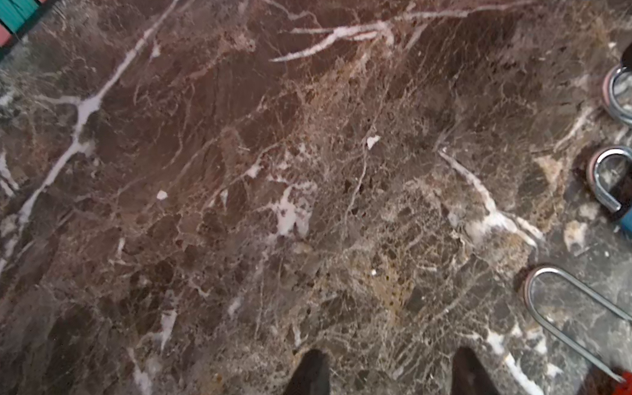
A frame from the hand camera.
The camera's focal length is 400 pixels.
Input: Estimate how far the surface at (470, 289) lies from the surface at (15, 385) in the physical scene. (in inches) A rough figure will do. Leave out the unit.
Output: 11
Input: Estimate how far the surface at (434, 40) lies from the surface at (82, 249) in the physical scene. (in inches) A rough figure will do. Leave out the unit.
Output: 10
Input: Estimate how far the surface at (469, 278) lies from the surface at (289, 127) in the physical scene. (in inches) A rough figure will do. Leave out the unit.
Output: 5
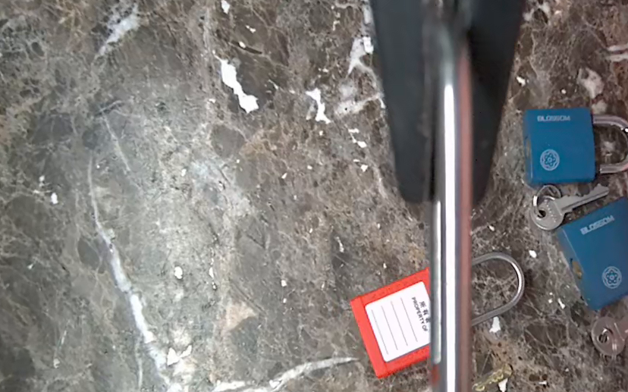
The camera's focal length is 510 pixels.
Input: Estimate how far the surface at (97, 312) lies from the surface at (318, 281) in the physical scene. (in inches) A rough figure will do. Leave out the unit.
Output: 4
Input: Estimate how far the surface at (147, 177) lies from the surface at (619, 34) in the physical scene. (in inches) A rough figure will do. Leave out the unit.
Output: 11
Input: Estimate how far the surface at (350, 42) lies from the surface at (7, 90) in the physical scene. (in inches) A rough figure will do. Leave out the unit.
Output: 7
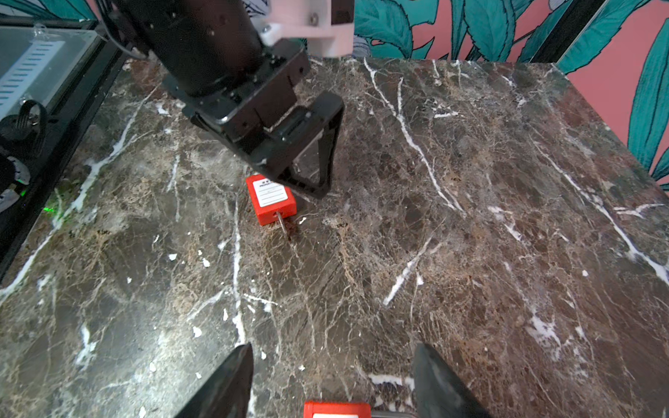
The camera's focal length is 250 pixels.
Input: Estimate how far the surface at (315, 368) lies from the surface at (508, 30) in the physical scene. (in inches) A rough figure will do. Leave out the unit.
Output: 24
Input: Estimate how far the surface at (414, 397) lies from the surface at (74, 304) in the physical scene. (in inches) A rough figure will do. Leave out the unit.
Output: 11
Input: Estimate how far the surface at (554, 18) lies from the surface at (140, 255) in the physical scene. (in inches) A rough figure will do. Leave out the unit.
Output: 28
